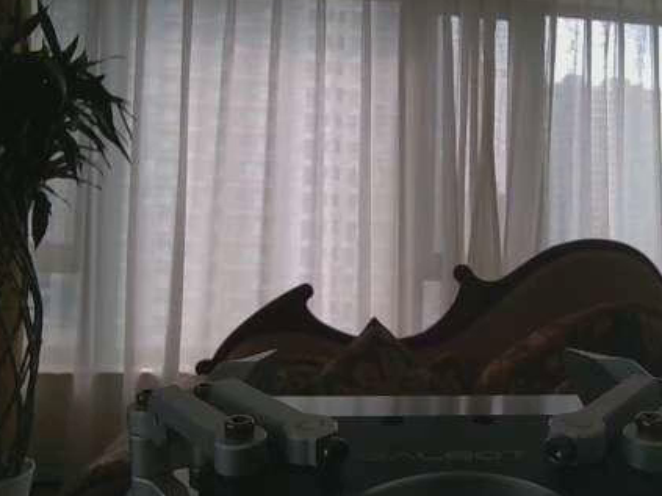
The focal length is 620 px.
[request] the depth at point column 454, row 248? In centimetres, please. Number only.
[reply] 272
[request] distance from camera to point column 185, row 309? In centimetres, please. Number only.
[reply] 267
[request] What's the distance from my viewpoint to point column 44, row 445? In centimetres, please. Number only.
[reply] 267
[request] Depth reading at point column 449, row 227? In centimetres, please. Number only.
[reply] 272
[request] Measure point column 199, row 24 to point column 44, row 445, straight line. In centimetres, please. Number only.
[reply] 187
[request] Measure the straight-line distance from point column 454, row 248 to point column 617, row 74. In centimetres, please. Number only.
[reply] 116
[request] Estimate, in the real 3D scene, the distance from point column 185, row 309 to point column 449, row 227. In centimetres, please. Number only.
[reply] 119
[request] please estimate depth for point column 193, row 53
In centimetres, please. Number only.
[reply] 267
